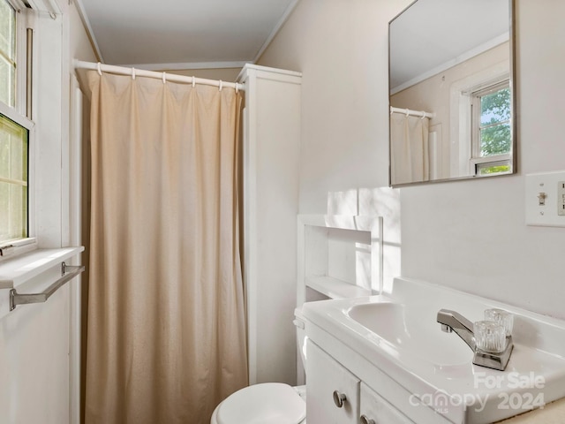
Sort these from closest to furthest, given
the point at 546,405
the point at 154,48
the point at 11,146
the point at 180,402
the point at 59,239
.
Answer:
1. the point at 546,405
2. the point at 11,146
3. the point at 59,239
4. the point at 180,402
5. the point at 154,48

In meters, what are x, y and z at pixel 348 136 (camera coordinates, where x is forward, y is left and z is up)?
(1.48, -0.29, 0.34)

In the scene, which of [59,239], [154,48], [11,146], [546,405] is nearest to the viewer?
[546,405]

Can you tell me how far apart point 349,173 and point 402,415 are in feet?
3.33

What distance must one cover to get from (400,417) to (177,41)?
2491 mm

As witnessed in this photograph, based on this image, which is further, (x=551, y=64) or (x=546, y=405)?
(x=551, y=64)

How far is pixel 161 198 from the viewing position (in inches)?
72.3

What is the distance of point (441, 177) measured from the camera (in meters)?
1.00

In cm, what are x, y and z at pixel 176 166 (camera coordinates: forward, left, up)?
(186, 59, 25)

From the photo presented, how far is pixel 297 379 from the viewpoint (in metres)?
1.96

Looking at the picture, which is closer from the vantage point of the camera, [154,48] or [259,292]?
[259,292]

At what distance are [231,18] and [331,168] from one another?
3.93 feet

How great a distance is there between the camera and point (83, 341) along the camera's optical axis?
179 cm

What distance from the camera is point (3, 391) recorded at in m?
0.91

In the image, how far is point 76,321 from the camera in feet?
5.30

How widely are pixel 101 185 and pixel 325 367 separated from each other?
1.47 meters

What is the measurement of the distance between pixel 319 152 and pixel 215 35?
1.20 m

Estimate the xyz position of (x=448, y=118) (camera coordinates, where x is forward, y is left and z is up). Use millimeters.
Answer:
(997, -500, 280)

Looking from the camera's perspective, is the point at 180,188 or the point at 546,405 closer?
the point at 546,405

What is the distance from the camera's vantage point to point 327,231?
1829 millimetres

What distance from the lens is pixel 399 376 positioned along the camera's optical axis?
2.05 ft

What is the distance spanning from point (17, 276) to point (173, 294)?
104cm

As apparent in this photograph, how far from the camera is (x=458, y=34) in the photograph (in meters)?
0.97
